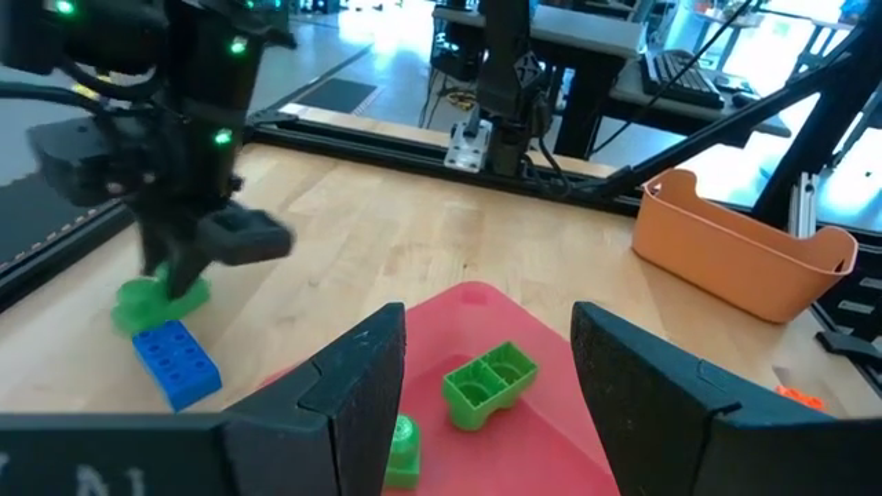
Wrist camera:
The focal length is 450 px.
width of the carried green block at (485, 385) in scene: 0.04 m.
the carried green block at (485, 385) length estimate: 0.07 m.
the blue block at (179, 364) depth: 0.29 m.
